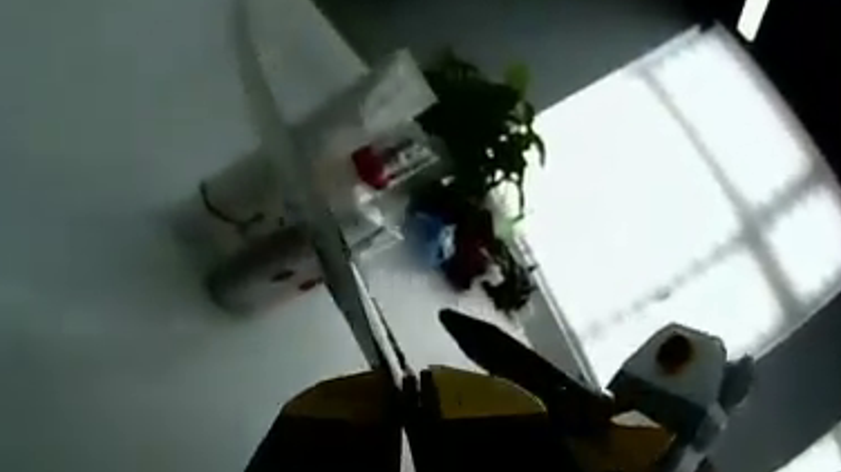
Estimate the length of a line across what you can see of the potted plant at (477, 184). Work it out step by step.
Actual size ≈ 48.2 cm
Edges: (469, 286), (486, 77)
Size in pixels = √((486 − 469)² + (286 − 77)²) = 210 px
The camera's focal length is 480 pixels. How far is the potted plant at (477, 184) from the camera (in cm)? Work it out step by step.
Distance = focal length × actual size ÷ size in pixels = 480 × 48.2 ÷ 210 = 110.2 cm
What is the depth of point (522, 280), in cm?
158.6
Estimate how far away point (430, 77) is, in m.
1.075
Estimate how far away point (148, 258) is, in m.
0.250
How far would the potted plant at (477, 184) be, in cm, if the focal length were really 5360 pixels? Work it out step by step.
Distance = focal length × actual size ÷ size in pixels = 5360 × 48.2 ÷ 210 = 1230.2 cm
